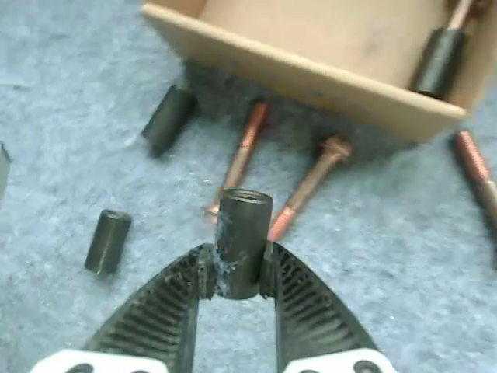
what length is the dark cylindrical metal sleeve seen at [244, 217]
Around 3.5 centimeters long.
